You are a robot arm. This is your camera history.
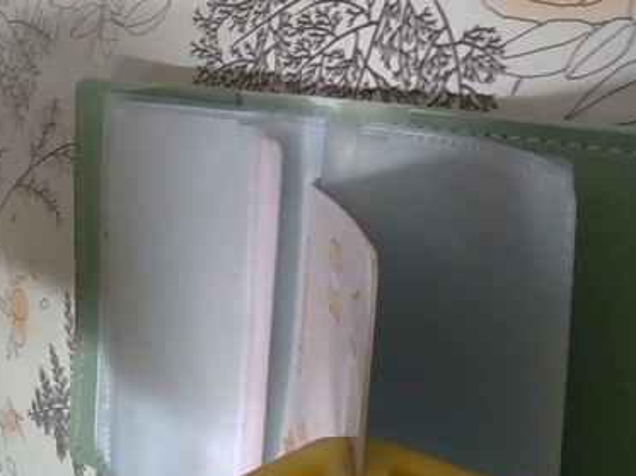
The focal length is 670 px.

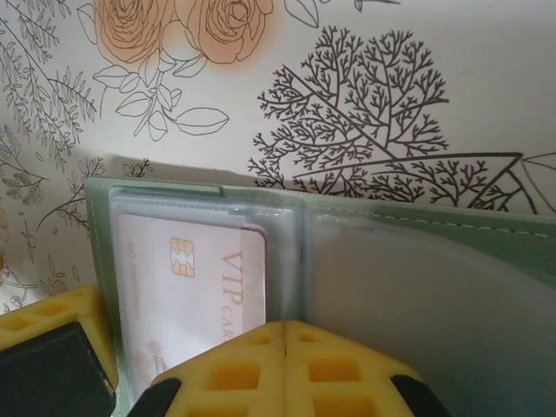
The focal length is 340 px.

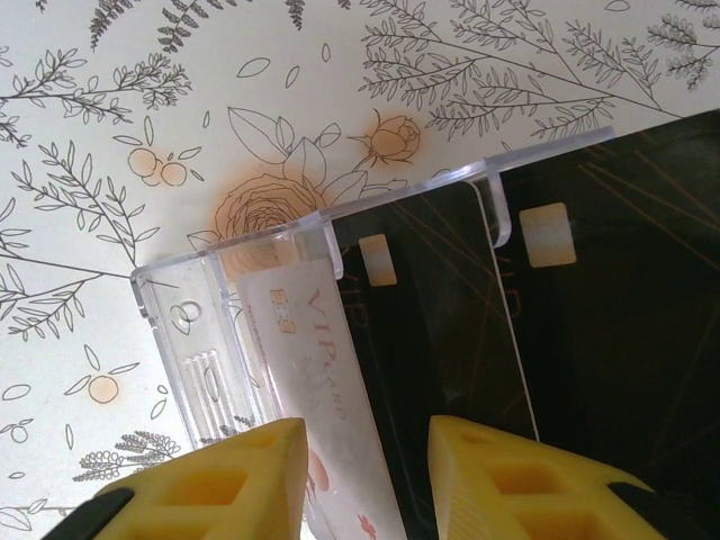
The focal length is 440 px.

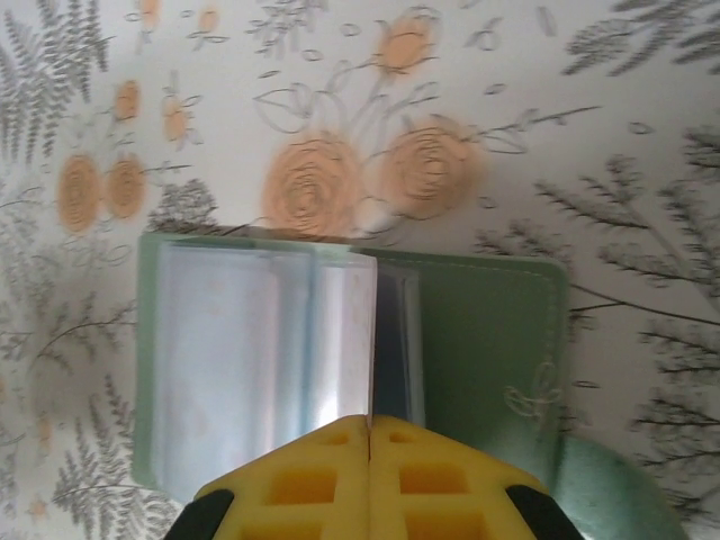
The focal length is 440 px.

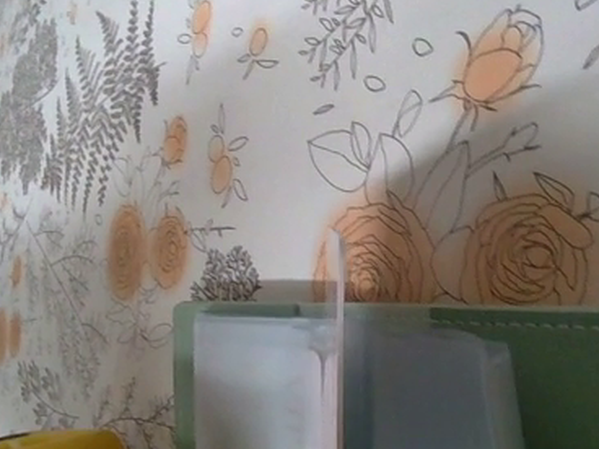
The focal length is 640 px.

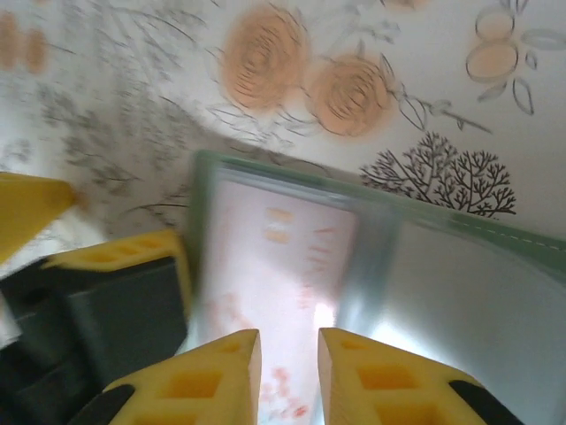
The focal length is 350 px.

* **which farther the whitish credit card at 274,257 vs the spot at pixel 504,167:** the whitish credit card at 274,257
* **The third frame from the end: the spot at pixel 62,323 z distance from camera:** 22.7 centimetres
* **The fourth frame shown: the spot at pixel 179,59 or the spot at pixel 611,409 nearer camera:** the spot at pixel 611,409
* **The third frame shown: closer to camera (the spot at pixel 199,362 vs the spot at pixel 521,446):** the spot at pixel 521,446
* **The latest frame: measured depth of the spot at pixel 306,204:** 12.4 centimetres
